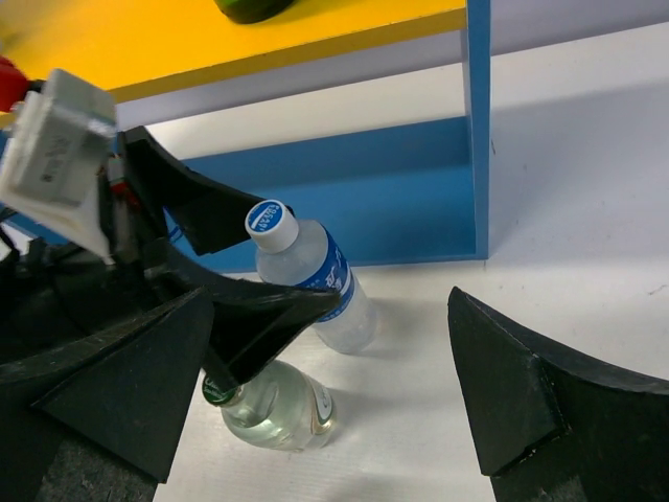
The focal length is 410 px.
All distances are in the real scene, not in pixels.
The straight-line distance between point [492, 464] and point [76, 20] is 17 inches.
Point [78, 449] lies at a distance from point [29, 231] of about 20 inches.
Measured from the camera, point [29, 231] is 19 inches away.
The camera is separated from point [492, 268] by 17 inches.
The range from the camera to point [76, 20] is 14 inches.
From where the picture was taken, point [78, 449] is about 3 inches away.
